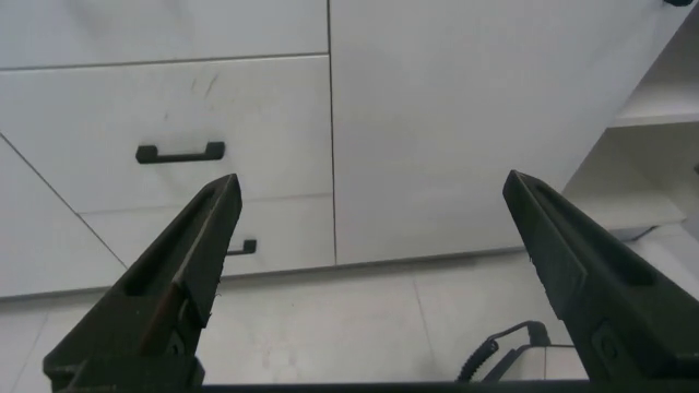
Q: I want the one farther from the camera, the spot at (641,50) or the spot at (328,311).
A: The spot at (328,311)
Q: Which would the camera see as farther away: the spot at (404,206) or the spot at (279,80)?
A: The spot at (404,206)
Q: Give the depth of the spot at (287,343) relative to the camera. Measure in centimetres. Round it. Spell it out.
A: Seventy centimetres
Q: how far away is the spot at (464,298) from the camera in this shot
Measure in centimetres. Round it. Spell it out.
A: Seventy-six centimetres
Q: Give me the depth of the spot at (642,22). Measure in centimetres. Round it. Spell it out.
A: Thirty-nine centimetres
